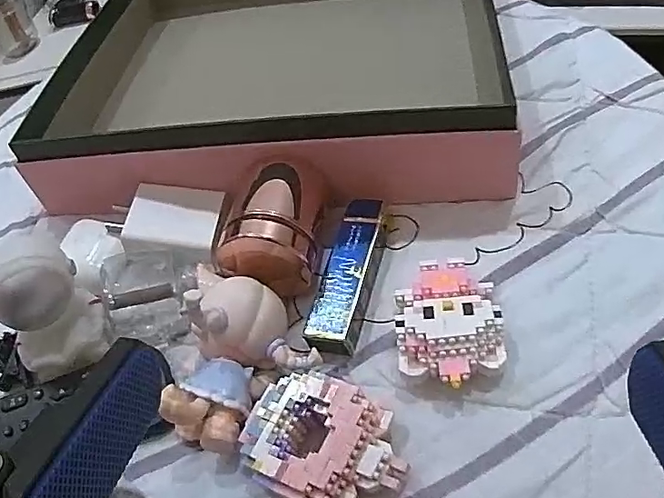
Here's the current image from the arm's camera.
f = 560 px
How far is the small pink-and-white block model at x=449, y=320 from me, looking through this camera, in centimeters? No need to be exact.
The distance between the lens and the small pink-and-white block model at x=449, y=320 is 21 cm.
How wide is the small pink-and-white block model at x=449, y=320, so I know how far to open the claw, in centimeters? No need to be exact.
The small pink-and-white block model at x=449, y=320 has a width of 4 cm.
